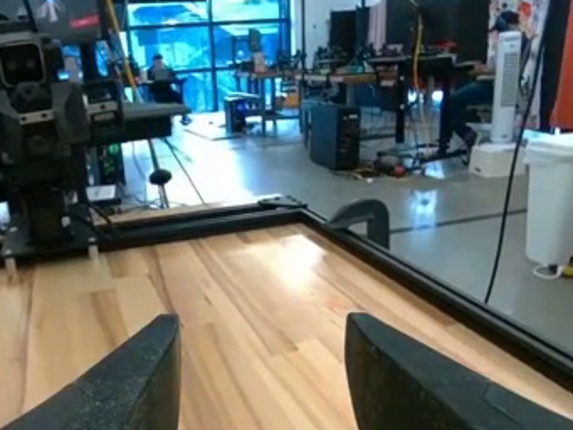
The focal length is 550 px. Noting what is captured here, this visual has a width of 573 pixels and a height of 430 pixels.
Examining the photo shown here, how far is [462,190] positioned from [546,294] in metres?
1.84

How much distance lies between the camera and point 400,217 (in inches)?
145.32

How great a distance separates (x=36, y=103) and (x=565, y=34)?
5.57 metres

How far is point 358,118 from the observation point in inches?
194.34

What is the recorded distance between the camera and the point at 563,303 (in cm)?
248.3

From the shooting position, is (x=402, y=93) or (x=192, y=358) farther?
(x=402, y=93)

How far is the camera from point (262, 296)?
22.95 inches

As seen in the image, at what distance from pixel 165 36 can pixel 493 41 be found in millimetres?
3032

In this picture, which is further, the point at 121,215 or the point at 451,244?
the point at 451,244

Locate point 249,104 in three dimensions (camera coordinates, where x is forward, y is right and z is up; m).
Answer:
(5.818, -0.417, 1.159)

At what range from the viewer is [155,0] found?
543.7 cm

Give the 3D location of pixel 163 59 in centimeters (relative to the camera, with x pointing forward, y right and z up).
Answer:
(548.3, -126.3, 157.5)

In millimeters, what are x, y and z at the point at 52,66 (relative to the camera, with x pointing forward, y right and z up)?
(560, -250, 159)

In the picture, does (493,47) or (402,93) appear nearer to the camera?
(493,47)

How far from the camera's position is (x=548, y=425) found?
6.6 centimetres

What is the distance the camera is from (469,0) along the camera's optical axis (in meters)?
4.48

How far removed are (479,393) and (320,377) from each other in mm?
379

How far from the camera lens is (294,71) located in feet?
18.46

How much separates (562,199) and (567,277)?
1.230 feet

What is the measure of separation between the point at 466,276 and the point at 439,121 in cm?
263.9

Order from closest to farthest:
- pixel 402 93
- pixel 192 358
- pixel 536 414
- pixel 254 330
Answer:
1. pixel 536 414
2. pixel 192 358
3. pixel 254 330
4. pixel 402 93

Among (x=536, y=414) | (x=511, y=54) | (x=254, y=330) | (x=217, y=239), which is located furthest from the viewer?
(x=511, y=54)

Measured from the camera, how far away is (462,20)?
4489mm
